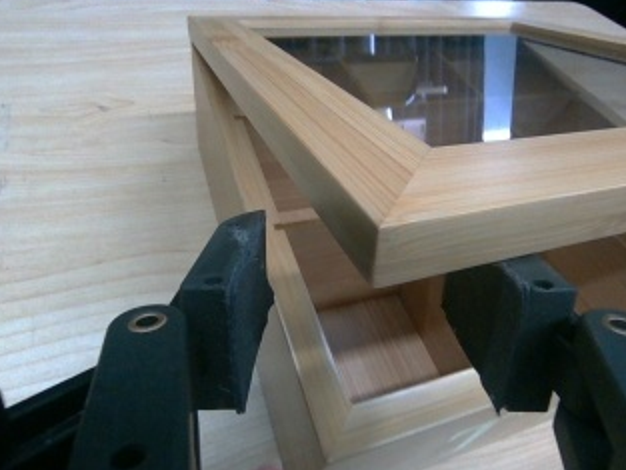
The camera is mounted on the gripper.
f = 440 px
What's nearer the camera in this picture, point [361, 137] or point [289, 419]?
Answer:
point [361, 137]
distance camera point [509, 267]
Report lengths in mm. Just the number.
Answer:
80
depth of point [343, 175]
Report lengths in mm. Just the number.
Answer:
86
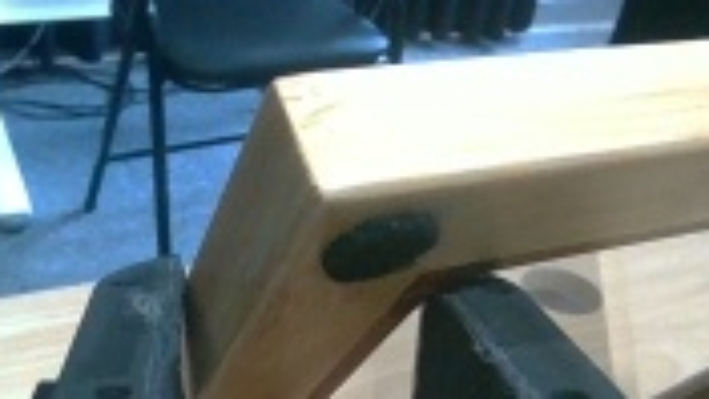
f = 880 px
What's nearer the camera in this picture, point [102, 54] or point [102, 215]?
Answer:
point [102, 215]
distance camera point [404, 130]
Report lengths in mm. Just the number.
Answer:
87
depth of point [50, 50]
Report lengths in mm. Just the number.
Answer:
2061
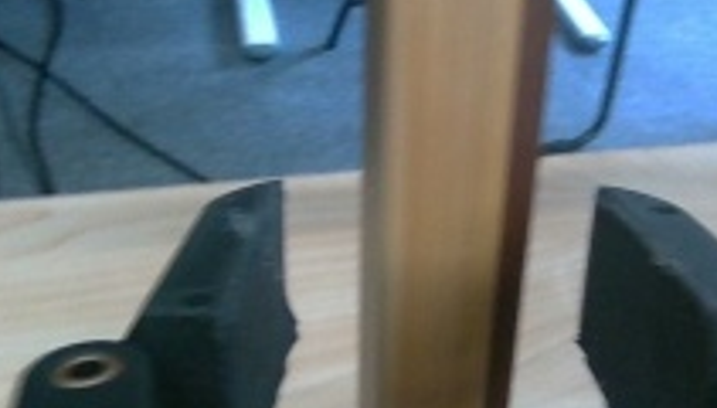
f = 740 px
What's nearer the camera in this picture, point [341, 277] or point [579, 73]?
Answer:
point [341, 277]
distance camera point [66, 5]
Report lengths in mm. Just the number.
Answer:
1540
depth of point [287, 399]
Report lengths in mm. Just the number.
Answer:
288
